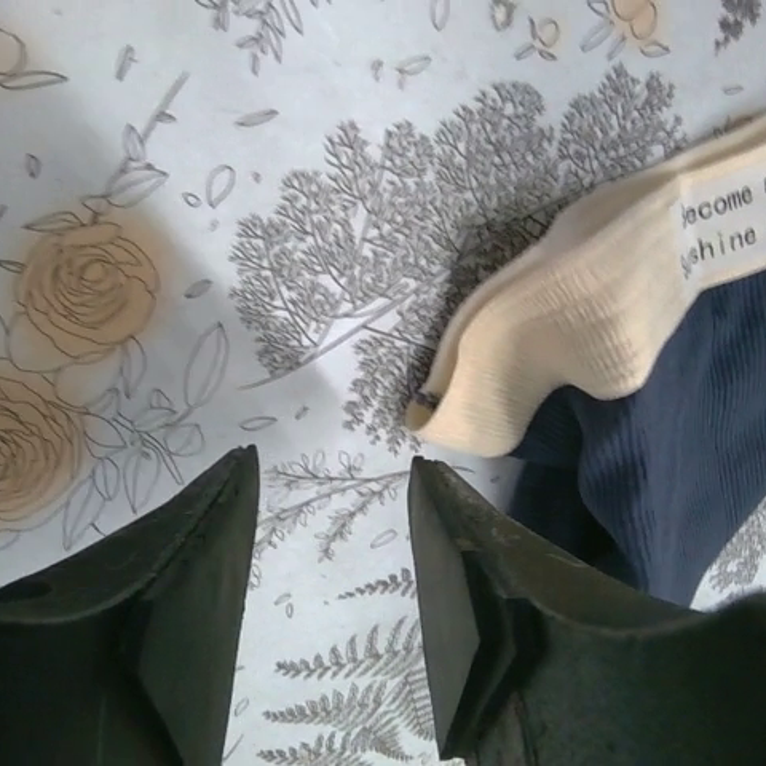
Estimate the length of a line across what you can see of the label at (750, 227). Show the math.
Physical size ~ 2.9 cm
Edges: (733, 173), (764, 267)
Size in pixels = sqrt((764 - 733)**2 + (267 - 173)**2) = 99 px
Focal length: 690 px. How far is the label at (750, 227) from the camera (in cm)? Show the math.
Distance from the camera = focal length * physical size / size in pixels = 690 * 2.9 / 99 = 20.2 cm
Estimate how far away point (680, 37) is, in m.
0.173
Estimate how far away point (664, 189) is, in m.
0.178
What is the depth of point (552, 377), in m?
0.176
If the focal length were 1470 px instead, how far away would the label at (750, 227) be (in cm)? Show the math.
Distance from the camera = focal length * physical size / size in pixels = 1470 * 2.9 / 99 = 43.1 cm
